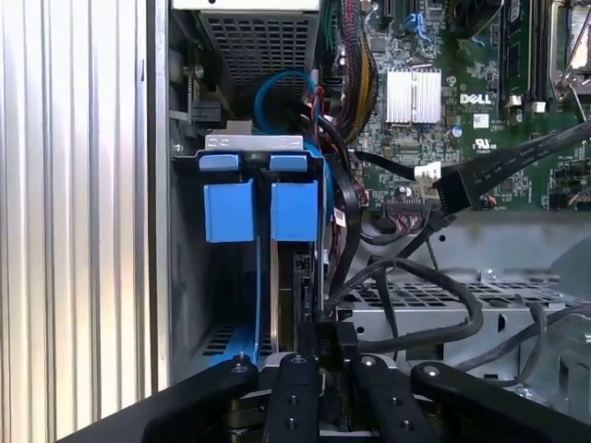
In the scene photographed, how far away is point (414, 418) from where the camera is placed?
0.08 meters

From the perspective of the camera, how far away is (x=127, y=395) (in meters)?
0.32

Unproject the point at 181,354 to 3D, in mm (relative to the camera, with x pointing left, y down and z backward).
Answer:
(58, 65, -184)

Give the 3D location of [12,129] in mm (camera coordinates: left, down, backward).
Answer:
(247, -84, -314)

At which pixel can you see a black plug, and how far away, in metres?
(330, 333), 0.153 metres

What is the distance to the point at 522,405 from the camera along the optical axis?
87 mm

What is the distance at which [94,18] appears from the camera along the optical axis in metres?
0.31

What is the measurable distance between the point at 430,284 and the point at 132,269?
25.8 centimetres

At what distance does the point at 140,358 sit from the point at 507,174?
1.042 feet

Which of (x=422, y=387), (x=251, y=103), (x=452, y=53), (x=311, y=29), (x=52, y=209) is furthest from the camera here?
(x=52, y=209)

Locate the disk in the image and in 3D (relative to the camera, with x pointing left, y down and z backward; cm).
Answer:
(297, 210), at (-0.1, -0.7, -16.5)

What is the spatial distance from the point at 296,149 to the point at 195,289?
0.331ft

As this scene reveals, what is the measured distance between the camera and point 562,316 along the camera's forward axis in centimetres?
19.0

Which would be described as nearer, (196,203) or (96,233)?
(196,203)

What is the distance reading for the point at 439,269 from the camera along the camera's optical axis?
12.47 inches

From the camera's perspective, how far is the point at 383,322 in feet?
0.74

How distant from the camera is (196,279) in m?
0.21

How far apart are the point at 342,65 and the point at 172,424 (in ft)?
0.89

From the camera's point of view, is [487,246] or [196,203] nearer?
[196,203]
